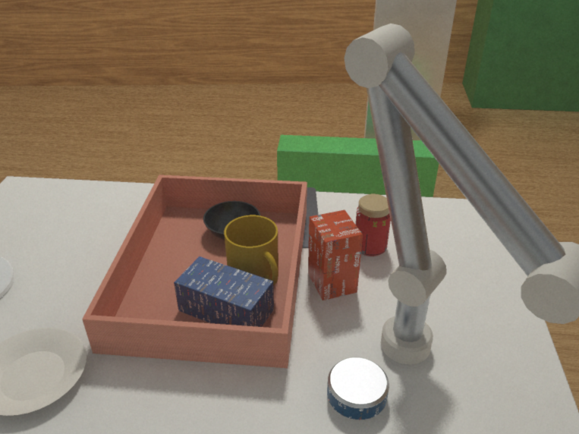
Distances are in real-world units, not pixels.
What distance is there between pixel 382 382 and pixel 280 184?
0.470 metres

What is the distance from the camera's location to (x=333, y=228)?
0.910 m

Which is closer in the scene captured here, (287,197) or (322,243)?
(322,243)

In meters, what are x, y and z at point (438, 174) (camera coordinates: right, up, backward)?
(0.761, 0.214, -2.873)

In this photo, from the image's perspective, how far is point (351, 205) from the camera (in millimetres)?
1183

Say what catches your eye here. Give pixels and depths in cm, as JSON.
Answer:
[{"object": "mug", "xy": [256, 256], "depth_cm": 92.6}, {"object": "plate", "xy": [31, 370], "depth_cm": 83.1}, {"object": "jar", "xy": [373, 224], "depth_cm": 99.9}, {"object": "box", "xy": [224, 294], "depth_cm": 86.6}]

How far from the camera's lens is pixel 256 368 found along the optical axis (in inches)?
33.05

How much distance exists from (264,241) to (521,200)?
0.523 meters

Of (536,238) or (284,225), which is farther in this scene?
(284,225)

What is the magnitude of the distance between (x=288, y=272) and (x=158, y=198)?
0.311 meters

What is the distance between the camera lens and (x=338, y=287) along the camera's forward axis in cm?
94.7

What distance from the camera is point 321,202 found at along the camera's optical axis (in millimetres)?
1195

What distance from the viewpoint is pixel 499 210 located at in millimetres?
574

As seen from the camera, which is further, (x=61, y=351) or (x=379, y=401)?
(x=61, y=351)

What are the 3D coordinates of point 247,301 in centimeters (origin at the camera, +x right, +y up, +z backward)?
(-6.5, -12.8, -85.4)

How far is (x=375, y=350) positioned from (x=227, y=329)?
235mm

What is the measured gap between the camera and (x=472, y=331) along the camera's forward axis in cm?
89.9

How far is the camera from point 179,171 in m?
2.909
